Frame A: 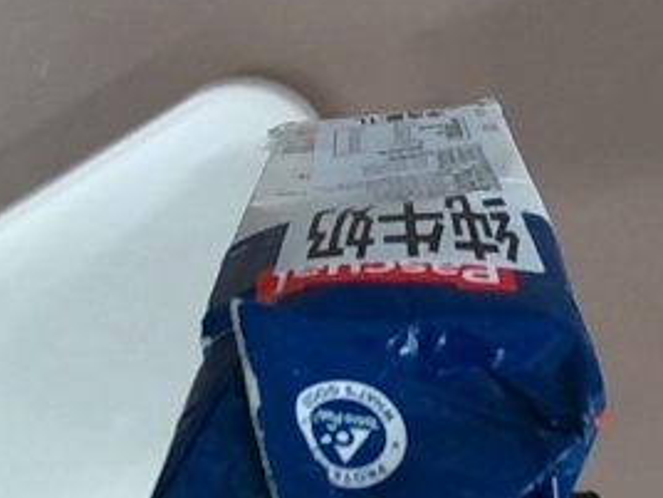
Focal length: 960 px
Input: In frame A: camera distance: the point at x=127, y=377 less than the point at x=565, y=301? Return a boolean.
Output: False
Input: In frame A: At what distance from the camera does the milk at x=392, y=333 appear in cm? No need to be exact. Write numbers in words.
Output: Thirteen centimetres
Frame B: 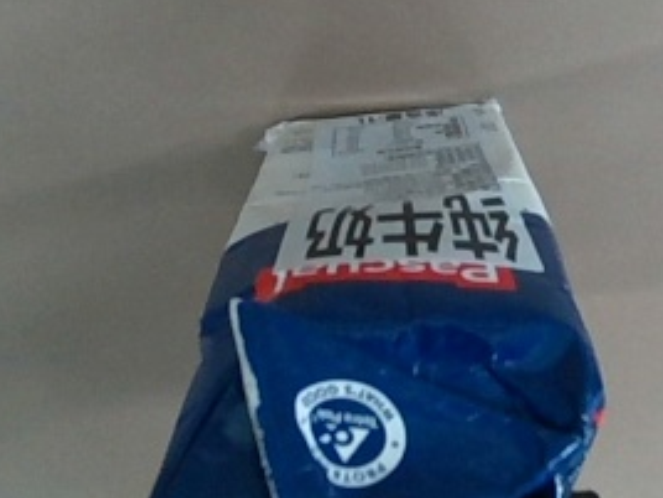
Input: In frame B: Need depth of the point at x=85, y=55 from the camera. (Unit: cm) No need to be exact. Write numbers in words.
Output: Thirty-one centimetres
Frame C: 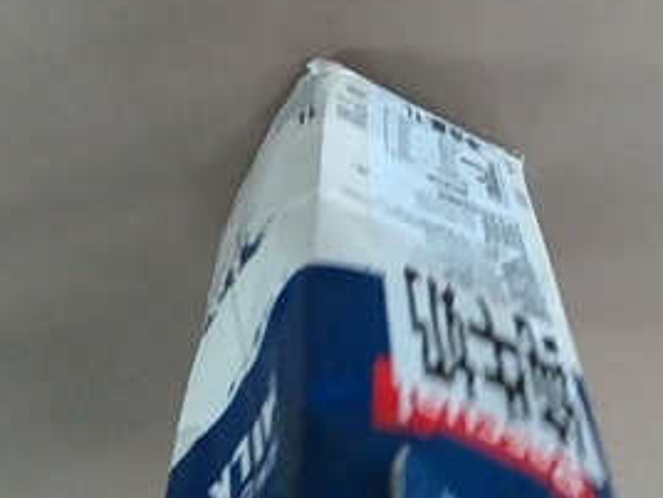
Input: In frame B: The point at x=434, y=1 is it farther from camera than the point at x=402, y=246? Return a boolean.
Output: True
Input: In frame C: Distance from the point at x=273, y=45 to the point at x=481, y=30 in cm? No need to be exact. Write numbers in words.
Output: Six centimetres
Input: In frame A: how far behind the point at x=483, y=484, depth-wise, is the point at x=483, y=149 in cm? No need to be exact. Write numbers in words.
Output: Seven centimetres
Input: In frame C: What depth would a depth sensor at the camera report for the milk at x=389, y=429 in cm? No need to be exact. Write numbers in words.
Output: Fourteen centimetres
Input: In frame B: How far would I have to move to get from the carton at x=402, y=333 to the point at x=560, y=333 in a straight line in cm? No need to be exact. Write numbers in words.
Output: Two centimetres
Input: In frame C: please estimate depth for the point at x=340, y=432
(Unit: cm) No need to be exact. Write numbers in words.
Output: Fourteen centimetres
